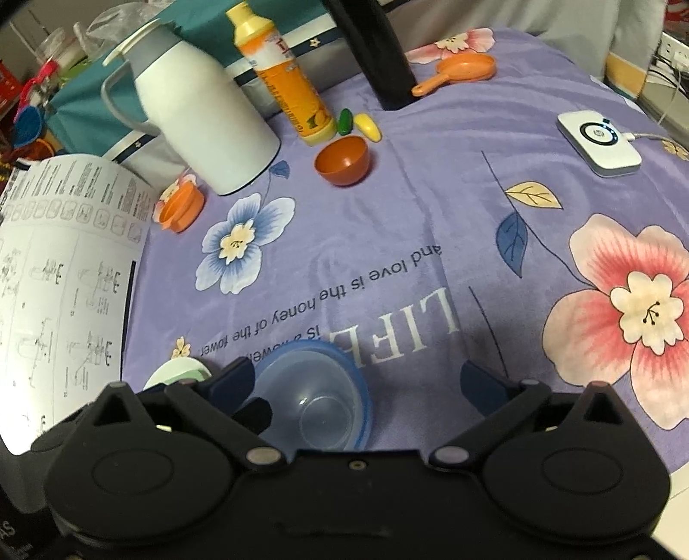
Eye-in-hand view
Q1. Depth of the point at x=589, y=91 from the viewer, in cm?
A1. Estimated at 27 cm.

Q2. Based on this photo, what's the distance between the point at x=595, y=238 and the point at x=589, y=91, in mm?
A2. Approximately 253 mm.

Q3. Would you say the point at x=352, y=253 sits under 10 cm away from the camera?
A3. No

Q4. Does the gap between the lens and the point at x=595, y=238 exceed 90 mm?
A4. Yes

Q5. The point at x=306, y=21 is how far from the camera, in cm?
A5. 35 cm or so.

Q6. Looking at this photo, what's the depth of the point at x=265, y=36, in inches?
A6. I'd say 11 in.

